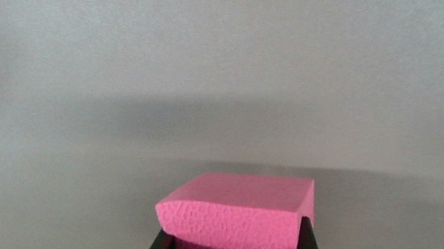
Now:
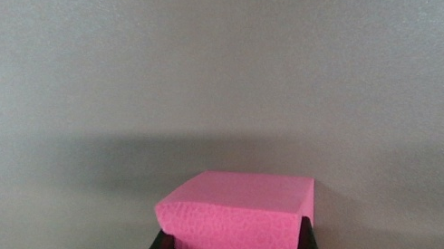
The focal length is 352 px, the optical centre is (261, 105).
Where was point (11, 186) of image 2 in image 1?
out of view
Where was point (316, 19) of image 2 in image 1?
[101, 205]
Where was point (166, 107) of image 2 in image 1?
[19, 244]
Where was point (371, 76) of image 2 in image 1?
[132, 242]
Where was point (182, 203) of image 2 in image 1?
moved
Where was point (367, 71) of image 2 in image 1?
[130, 239]
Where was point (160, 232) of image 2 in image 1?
on the gripper
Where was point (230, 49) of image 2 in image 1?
[54, 215]
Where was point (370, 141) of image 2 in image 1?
out of view
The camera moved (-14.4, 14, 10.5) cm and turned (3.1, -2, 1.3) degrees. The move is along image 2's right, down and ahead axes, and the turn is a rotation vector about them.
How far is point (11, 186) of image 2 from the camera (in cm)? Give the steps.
Match in image 1: out of view, so can't triangulate
Depth ≈ 22.6 cm
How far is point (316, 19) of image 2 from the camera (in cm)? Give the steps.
Match in image 1: (101, 205)
Lens distortion: small
Without the rotation = (101, 205) rotated by (-3.1, 2, -1.3) degrees = (116, 228)
Disparity in y = 228 - 19 = 209 px
Pixels from centre = 228 - 105 = 123 px
Depth = (focal length × move down - pixels from centre × move ahead) / disparity = (352 × 14 - 123 × 10.5) / 209 = (4928 - 1291.5) / 209 = 3636.5 / 209 = 17.4 cm
